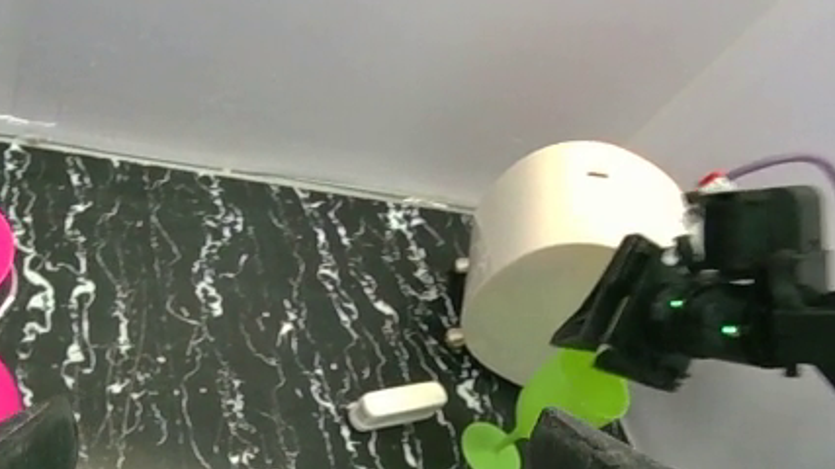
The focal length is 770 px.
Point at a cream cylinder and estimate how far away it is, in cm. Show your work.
Position in the image: (554, 217)
Endpoints: (462, 329), (639, 157)
Size in pixels = √((639 - 462)² + (329 - 157)²) = 247 px
Actual size ≈ 26.1 cm
Distance = focal length × actual size / size in pixels = 770 × 26.1 / 247 = 81.4 cm
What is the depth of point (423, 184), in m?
1.044
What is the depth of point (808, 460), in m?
0.818
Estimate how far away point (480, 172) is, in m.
1.058
